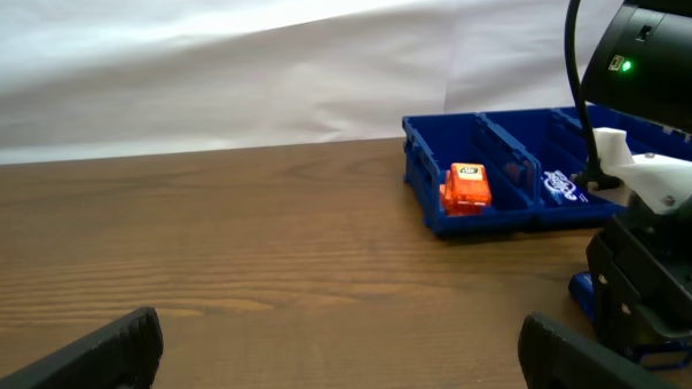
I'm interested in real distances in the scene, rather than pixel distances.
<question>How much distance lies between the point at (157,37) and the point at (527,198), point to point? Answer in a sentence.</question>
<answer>The distance separating the point at (157,37) and the point at (527,198) is roughly 53.2 centimetres.</answer>
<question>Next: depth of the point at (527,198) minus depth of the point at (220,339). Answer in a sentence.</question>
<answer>The difference in camera distance, the point at (527,198) minus the point at (220,339), is 8.4 centimetres.</answer>
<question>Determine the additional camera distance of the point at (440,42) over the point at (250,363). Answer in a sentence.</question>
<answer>Along the optical axis, the point at (440,42) lies beyond the point at (250,363) by 27.9 centimetres.</answer>
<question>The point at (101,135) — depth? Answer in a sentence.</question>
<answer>The camera is separated from the point at (101,135) by 59.6 centimetres.</answer>
